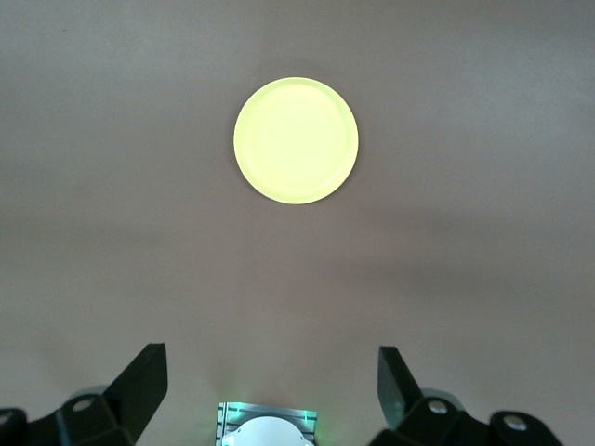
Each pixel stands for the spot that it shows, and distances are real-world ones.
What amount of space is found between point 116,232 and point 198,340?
23.9cm

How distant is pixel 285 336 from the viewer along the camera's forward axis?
2.131 ft

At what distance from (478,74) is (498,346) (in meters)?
0.469

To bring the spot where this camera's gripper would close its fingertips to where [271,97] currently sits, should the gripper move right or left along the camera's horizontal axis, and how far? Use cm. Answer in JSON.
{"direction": "left", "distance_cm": 3.0}

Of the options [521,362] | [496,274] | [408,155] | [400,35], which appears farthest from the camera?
[521,362]

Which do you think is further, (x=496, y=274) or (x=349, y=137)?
(x=496, y=274)

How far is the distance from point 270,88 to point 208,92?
3.61 inches

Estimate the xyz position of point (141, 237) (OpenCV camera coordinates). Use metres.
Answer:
(-0.263, 0.022, 0.597)

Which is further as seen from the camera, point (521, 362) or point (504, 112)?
point (521, 362)

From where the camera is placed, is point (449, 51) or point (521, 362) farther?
point (521, 362)

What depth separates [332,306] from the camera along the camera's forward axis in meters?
0.630

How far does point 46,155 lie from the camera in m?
0.558

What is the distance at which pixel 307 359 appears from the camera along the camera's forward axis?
66.3 centimetres

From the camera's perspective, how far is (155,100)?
53.4 centimetres

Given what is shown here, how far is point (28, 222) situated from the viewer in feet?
1.937

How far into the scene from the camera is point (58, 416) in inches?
4.00

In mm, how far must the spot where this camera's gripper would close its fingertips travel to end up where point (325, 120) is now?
435

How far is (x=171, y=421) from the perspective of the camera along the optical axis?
0.709 meters

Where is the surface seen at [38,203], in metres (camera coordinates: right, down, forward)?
(-0.426, -0.035, 0.580)

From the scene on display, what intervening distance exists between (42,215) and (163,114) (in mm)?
269

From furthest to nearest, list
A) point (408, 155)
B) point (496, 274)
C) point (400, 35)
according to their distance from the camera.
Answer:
point (496, 274)
point (408, 155)
point (400, 35)

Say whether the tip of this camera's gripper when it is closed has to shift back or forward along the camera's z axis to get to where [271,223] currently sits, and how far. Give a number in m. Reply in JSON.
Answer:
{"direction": "forward", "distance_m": 0.424}

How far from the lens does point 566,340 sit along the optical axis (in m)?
0.644

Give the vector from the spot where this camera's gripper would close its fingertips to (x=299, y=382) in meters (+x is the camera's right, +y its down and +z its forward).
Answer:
(0.011, 0.239, 0.514)

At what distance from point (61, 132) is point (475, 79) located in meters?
0.627

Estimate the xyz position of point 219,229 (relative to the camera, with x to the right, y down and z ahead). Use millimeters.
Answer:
(-131, 8, 591)

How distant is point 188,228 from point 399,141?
1.191 feet
